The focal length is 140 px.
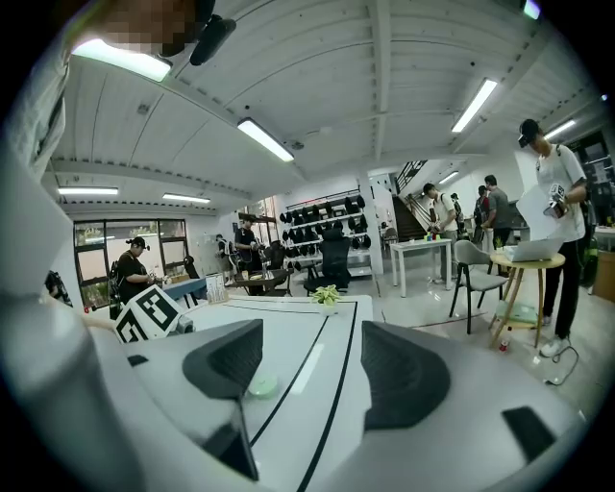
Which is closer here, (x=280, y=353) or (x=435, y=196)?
(x=280, y=353)

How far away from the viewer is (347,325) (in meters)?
0.341

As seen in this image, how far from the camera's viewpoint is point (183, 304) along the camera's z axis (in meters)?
2.734

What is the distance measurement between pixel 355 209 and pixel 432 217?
370.5 cm

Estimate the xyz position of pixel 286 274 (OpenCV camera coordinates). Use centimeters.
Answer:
(-33.7, 34.2, 202.9)

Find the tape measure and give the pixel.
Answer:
(261, 386)

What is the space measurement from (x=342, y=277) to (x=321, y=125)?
243.4 cm

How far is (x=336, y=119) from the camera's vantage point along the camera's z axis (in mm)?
1848

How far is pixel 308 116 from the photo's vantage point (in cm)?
173.8

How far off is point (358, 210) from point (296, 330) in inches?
120.02

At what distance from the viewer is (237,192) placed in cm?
387.9

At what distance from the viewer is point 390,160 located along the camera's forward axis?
2949 millimetres

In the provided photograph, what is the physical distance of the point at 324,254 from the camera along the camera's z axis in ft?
7.270

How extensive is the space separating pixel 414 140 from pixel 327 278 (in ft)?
11.642

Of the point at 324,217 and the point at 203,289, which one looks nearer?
the point at 203,289

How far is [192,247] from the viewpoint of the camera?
3836 millimetres

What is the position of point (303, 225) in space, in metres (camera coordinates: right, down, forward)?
(-0.173, -0.588, 3.364)

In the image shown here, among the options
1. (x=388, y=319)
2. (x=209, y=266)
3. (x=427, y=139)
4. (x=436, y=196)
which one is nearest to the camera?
(x=388, y=319)
